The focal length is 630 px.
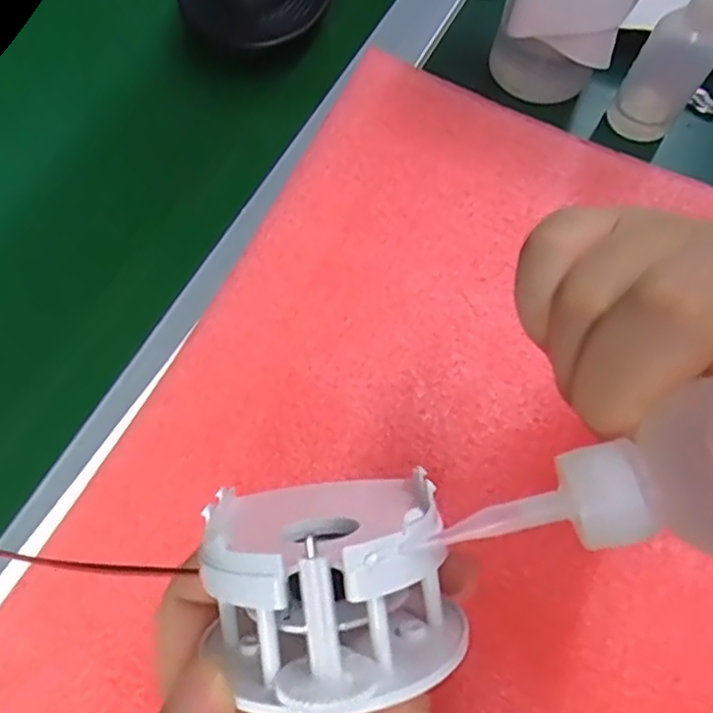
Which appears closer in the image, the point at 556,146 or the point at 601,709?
the point at 601,709

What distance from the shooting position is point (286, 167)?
336 mm

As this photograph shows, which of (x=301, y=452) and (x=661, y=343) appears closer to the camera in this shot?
(x=661, y=343)

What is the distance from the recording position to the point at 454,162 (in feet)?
1.123

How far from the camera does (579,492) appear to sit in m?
0.130

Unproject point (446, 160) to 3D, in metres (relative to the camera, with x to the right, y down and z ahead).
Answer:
(0.049, -0.106, 0.342)

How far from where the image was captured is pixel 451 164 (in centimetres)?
34.2

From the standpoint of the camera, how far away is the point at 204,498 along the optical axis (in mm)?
261

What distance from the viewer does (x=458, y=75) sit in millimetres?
396

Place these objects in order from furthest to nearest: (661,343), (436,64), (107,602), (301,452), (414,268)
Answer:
1. (436,64)
2. (414,268)
3. (301,452)
4. (107,602)
5. (661,343)

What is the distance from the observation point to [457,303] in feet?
1.008

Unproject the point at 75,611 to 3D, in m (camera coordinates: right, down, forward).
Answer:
(-0.105, 0.094, 0.236)

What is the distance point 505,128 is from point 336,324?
0.155 m

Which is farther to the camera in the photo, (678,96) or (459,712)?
(678,96)

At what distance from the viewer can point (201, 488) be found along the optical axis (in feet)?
0.862

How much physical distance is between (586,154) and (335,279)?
6.34 inches

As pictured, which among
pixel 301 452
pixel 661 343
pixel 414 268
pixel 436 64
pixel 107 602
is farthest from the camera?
pixel 436 64

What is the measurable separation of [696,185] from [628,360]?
0.269 meters

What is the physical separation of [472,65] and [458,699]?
13.34 inches

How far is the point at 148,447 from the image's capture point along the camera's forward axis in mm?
266

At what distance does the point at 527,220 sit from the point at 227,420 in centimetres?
18.2

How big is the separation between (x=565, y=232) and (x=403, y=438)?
0.143 meters

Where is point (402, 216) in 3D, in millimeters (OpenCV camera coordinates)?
(23, -72, 325)
